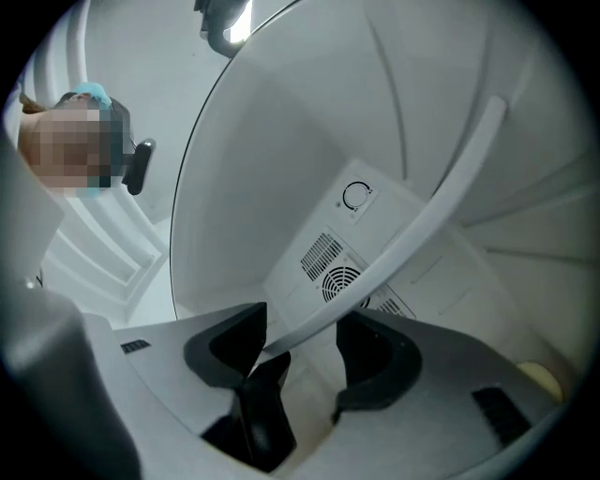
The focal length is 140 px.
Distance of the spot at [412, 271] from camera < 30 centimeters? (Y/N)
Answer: Y
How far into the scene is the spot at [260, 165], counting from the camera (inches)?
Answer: The depth is 5.6 inches.
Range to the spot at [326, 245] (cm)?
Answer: Around 24.0 centimeters.
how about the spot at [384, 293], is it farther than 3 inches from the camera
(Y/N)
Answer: Y
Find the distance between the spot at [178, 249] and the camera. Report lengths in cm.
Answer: I'd estimate 14.7 centimeters.
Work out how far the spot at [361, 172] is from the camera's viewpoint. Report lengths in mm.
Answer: 199 millimeters, roughly.
